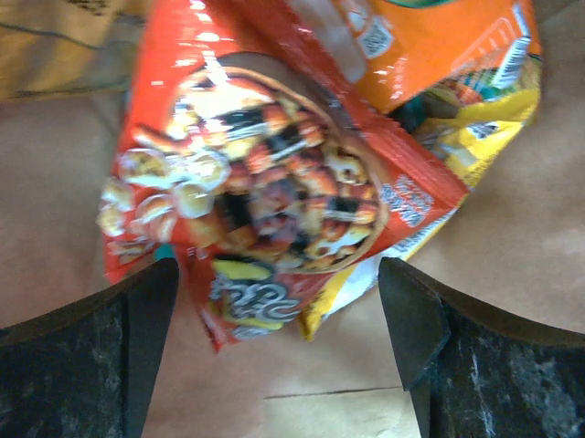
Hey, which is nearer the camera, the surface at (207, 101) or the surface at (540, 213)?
The surface at (207, 101).
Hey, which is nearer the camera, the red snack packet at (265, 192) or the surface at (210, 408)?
The red snack packet at (265, 192).
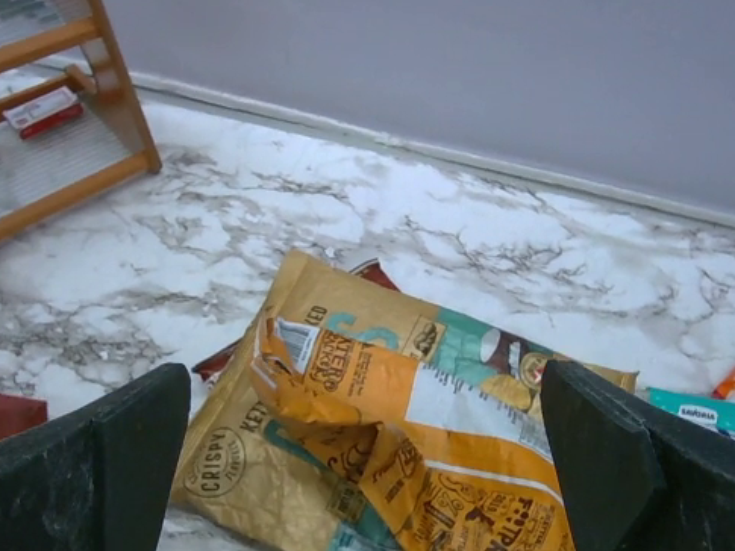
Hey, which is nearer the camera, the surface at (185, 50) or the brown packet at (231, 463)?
The brown packet at (231, 463).
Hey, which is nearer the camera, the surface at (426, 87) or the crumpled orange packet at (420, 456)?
The crumpled orange packet at (420, 456).
